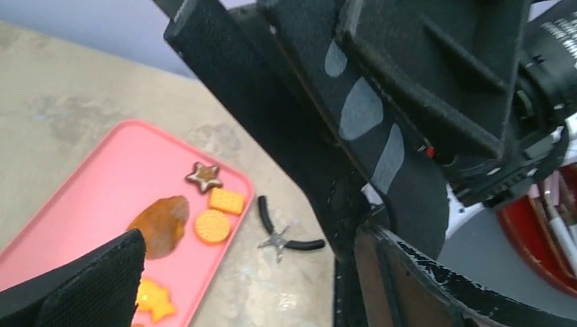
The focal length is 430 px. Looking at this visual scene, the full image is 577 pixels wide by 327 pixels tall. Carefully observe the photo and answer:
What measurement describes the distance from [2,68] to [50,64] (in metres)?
0.063

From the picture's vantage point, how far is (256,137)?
12.6cm

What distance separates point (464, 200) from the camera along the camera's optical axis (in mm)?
298

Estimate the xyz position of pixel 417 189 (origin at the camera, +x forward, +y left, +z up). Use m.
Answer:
(0.143, -0.043, -0.009)

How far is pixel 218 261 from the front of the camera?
0.549 metres

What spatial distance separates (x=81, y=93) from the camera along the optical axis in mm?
625

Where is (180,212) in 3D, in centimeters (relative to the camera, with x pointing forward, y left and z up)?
(55.9, 14.2, -6.4)

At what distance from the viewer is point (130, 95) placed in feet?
2.138

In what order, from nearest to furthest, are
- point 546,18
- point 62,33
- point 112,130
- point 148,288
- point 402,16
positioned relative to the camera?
point 402,16 < point 546,18 < point 148,288 < point 112,130 < point 62,33

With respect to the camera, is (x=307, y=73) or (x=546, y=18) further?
(x=546, y=18)

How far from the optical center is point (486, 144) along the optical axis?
13.6 centimetres

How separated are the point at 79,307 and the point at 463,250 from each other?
2.280 ft

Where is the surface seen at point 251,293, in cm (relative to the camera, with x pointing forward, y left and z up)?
(54.5, 4.8, -16.5)

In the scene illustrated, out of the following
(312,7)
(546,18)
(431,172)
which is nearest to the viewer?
(312,7)

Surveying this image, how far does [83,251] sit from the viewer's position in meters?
0.501

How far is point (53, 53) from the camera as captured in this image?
0.647 meters

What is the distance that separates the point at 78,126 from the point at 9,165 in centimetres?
10.1

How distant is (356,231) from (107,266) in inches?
3.77

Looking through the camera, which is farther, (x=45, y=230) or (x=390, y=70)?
(x=45, y=230)

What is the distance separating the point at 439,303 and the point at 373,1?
6.7 cm

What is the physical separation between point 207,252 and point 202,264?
0.059 feet

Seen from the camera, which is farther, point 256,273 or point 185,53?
point 256,273

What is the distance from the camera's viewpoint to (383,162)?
0.407ft
